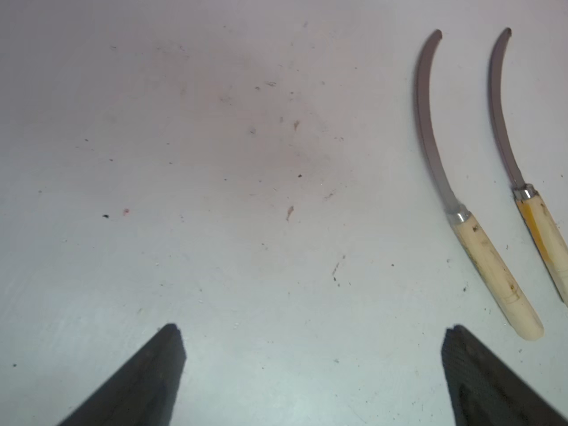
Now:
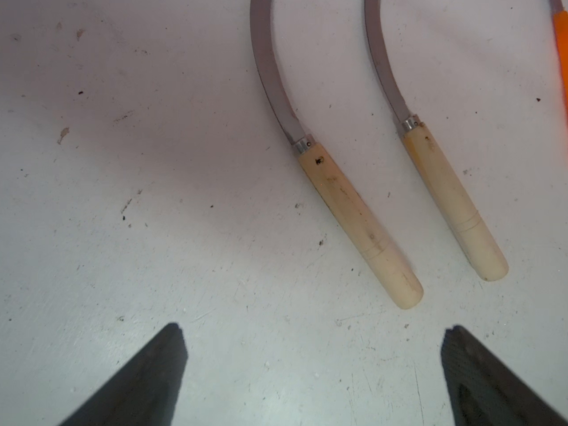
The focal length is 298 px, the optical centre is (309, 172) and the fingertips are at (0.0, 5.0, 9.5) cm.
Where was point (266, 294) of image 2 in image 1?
[430, 333]
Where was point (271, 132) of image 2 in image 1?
[431, 202]
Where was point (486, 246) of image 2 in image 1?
out of view
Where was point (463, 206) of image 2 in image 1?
[566, 258]
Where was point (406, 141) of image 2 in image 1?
[523, 205]
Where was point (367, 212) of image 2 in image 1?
[505, 267]
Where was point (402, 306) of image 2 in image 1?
[526, 338]
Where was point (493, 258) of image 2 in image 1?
out of view
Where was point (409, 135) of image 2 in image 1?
[528, 202]
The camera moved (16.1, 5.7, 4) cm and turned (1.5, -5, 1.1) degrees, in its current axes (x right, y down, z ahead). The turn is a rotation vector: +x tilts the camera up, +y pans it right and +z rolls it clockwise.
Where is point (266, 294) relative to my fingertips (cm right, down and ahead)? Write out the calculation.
Same point in image 1: (430, 333)
Lens distortion: small
Corrected for the turn = (430, 333) rotated by (-1.5, 5, -1.1) degrees = (467, 347)
Parallax in x = 467 − 266 = 201 px
Pixels from centre = 467 − 309 = 158 px
Depth = (focal length × move right − pixels from centre × move ahead) / parallax = (298 × 16.1 − 158 × 4) / 201 = (4797.8 − 632) / 201 = 4165.8 / 201 = 20.7 cm
Right of the camera ≈ -3.0 cm
Down from the camera ≈ 8.0 cm
From the fingertips = (right, down, depth) − fingertips = (-3.0, 8.0, 20.7) − (0.0, 5.0, 9.5) = (-3.0, 3.0, 11.2) cm
Between the fingers? no
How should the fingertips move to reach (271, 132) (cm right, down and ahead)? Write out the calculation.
Same point in image 1: (431, 202)
Lens distortion: small
Corrected for the turn = (431, 202) rotated by (-1.5, 5, -1.1) degrees = (464, 209)
Parallax in x = 464 − 271 = 193 px
Pixels from centre = 464 − 309 = 155 px
Depth = (focal length × move right − pixels from centre × move ahead) / parallax = (298 × 16.1 − 155 × 4) / 193 = (4797.8 − 620) / 193 = 4177.8 / 193 = 21.6 cm
Right of the camera ≈ -2.8 cm
Down from the camera ≈ -2.7 cm
From the fingertips = (right, down, depth) − fingertips = (-2.8, -2.7, 21.6) − (0.0, 5.0, 9.5) = (-2.8, -7.7, 12.1) cm
Between the fingers? no
